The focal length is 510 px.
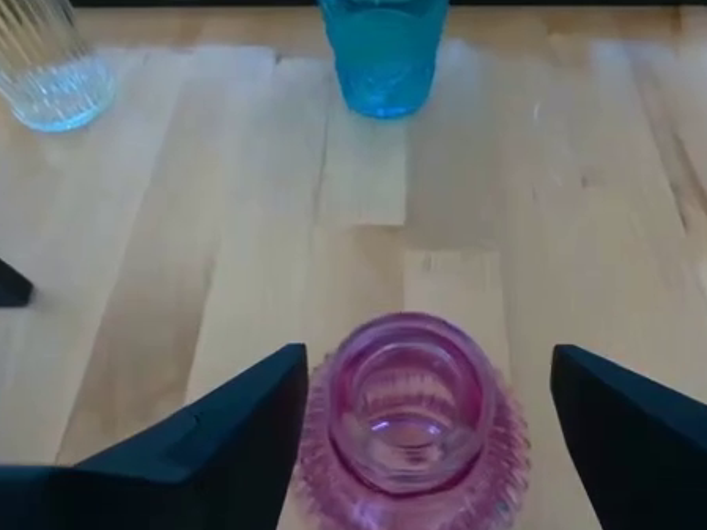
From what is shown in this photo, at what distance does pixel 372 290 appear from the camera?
0.772 ft

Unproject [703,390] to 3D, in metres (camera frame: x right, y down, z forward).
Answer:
(0.144, 0.052, 0.200)

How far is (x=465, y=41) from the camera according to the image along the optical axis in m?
0.324

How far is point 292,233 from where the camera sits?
255 millimetres

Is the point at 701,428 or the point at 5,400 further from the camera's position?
the point at 5,400

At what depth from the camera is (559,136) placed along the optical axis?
10.91 inches

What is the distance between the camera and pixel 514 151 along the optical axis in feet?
0.898

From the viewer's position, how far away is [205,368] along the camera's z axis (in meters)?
0.221

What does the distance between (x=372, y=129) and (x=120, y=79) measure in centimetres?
16.4

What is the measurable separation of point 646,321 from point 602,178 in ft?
0.271

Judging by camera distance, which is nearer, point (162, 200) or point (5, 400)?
point (5, 400)

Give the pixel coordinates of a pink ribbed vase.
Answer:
(414, 436)

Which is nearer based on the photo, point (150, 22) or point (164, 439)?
point (164, 439)

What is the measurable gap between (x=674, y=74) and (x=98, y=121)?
0.344 metres

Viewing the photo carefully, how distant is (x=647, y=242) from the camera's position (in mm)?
238

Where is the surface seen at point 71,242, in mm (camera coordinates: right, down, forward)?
(-141, -11, 262)

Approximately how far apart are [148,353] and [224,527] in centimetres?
17.8

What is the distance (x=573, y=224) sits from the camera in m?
0.247
